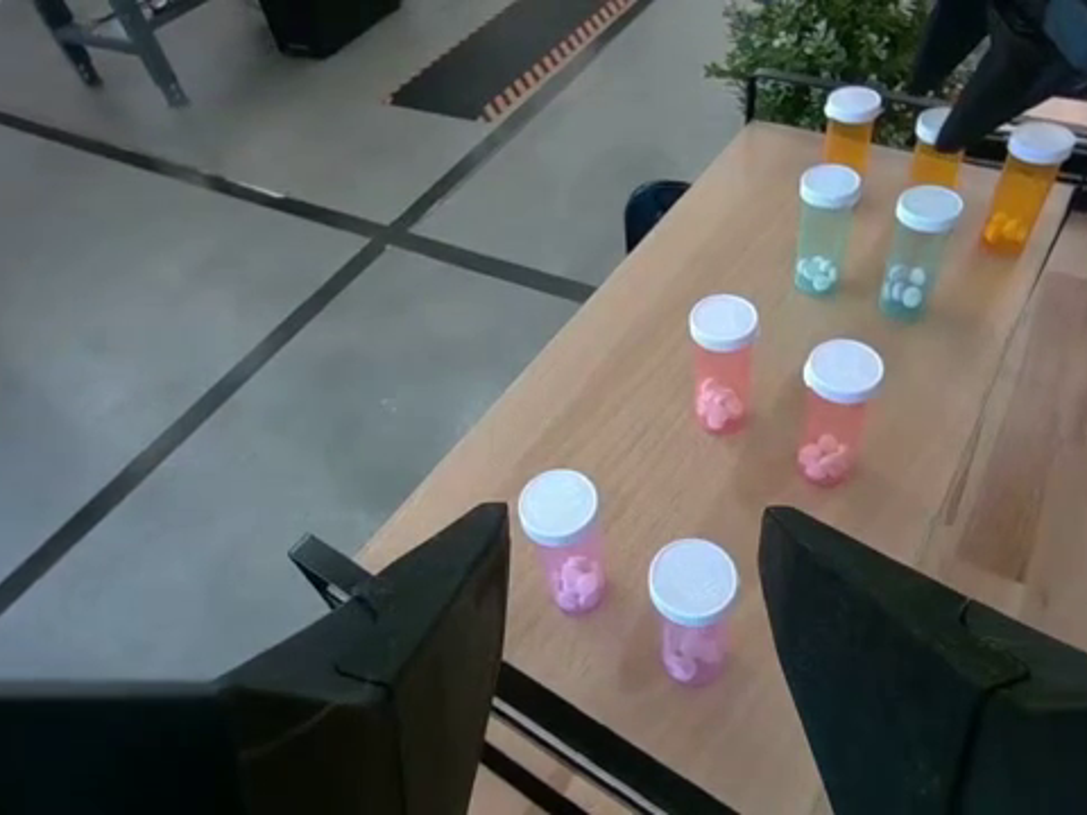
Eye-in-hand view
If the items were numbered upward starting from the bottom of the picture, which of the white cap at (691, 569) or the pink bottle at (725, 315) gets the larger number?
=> the pink bottle
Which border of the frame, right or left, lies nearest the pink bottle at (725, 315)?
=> right
